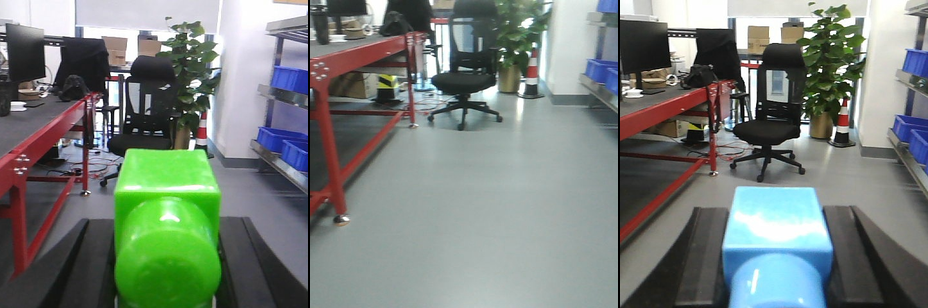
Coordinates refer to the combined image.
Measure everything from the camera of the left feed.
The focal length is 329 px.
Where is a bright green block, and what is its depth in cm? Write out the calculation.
Pixel: (167, 200)
Edges: (115, 235), (219, 234)
Apparent size = √((219 - 115)² + (235 - 234)²) = 104 px
Real size ≈ 2.8 cm
Depth = focal length × real size / apparent size = 329 × 2.8 / 104 = 8.9 cm
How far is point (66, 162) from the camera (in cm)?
313.6
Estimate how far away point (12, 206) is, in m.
1.205
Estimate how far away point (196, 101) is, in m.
3.365
